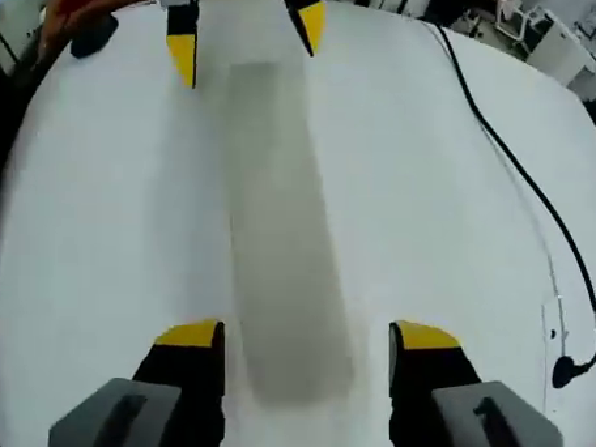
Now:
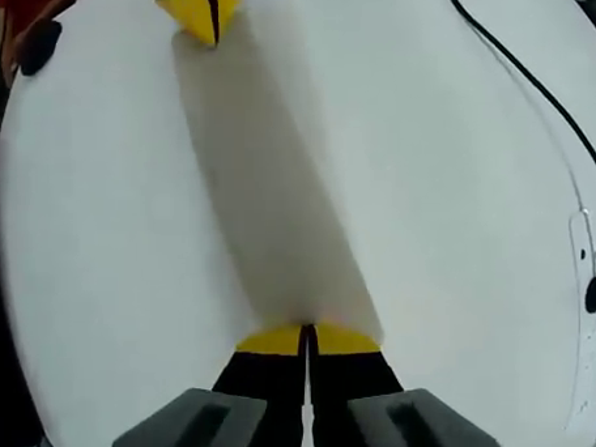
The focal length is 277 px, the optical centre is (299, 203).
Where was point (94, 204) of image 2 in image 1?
[106, 202]
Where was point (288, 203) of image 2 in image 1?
[290, 250]
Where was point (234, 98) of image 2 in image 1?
[261, 146]
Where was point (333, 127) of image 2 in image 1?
[343, 192]
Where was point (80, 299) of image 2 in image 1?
[65, 286]
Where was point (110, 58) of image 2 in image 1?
[154, 73]
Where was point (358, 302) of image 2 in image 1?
[337, 350]
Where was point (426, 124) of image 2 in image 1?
[423, 205]
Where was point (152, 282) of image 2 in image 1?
[145, 291]
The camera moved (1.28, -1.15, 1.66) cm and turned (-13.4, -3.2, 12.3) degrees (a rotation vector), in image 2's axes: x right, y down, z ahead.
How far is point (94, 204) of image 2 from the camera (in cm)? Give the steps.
Same point in image 1: (106, 202)
Lens distortion: too large to triangulate
Depth ~ 15.9 cm
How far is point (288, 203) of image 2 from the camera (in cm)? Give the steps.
Same point in image 1: (290, 250)
Lens distortion: small
With the camera's turn undone = (290, 250) rotated by (13.4, 3.2, -12.3) degrees = (309, 184)
Parallax in x = 309 - 288 = 21 px
Pixels from centre = 309 - 299 = 10 px
Depth = (focal length * move right - pixels from centre * move ahead) / parallax = (277 * 1.28 - 10 * 1.66) / 21 = (354.56 - 16.6) / 21 = 337.96 / 21 = 16.1 cm
